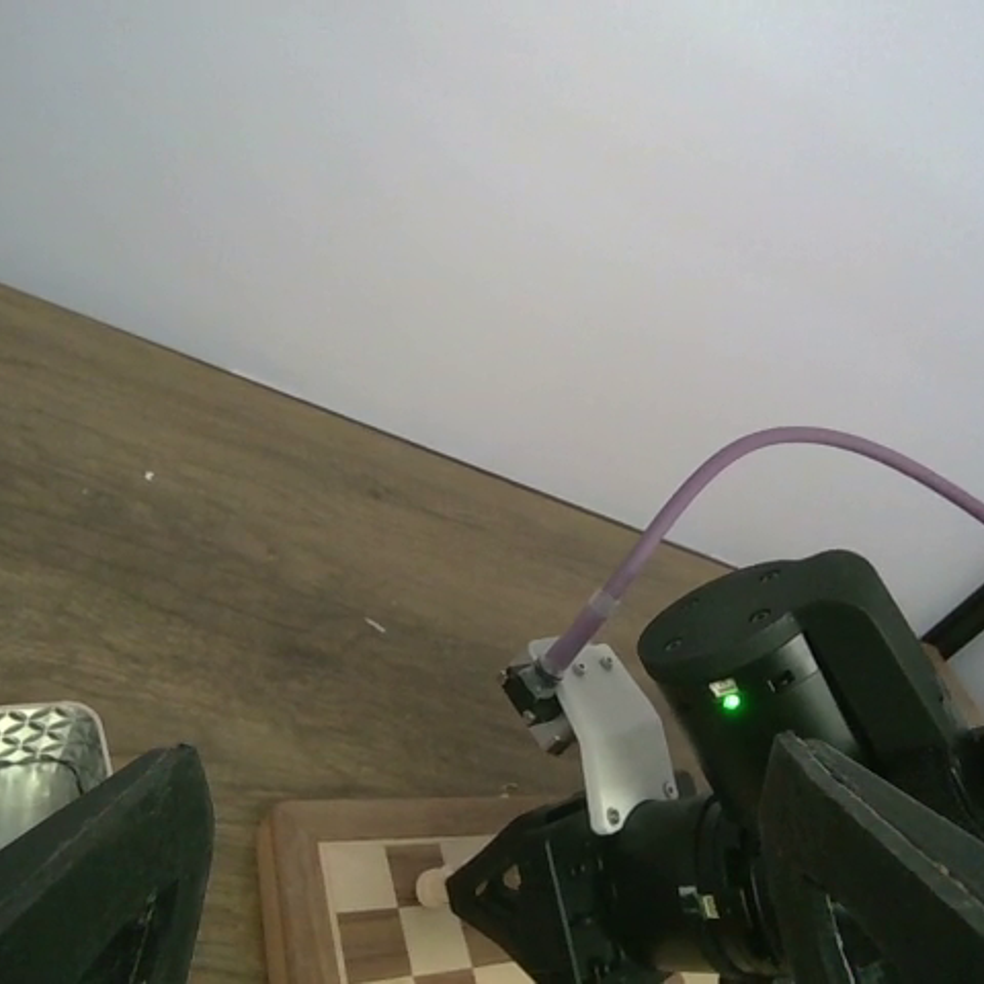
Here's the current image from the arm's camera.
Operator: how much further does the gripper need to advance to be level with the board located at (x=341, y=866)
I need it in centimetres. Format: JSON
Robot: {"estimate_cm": 19}
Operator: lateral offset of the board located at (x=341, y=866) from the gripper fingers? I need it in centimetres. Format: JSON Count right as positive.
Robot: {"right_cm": -7}
